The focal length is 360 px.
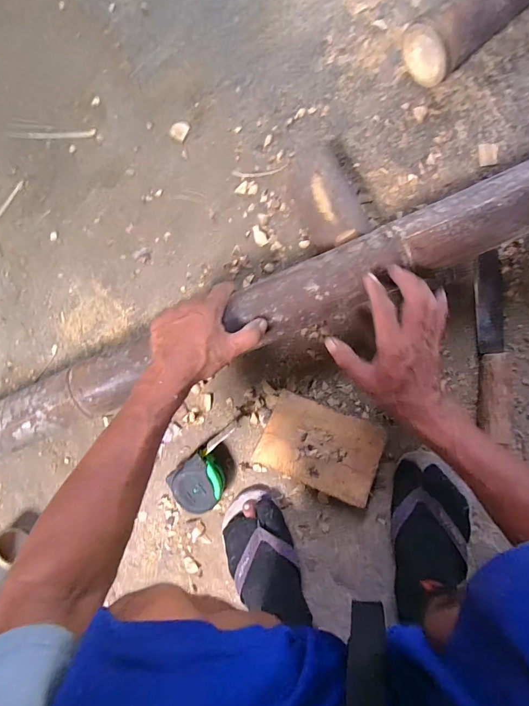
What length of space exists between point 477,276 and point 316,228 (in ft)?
0.77

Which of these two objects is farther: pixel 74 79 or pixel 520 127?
pixel 74 79

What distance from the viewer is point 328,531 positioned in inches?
21.70

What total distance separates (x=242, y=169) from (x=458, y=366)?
437mm

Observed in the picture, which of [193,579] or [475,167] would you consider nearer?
[475,167]

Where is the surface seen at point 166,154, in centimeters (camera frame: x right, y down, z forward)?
(-15.6, -31.5, 56.5)

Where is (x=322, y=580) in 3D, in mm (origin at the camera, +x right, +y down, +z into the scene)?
(87, 347, 555)

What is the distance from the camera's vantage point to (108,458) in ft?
1.13

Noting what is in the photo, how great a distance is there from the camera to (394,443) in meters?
0.54

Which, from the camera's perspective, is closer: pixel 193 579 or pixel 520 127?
pixel 520 127

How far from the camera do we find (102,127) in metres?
0.57

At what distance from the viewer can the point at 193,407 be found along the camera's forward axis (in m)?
0.56

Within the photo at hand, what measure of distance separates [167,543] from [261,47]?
775 mm

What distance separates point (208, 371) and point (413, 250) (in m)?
0.28

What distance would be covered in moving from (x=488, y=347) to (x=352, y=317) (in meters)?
0.19

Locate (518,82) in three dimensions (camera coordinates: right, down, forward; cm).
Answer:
(34.6, -36.9, 49.4)

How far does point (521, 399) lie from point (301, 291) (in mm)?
359

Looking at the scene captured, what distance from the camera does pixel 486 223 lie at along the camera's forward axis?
1.350 feet

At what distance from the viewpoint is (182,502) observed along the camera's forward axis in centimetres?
53.2

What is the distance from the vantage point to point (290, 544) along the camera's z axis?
0.54 metres

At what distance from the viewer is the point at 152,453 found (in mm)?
373
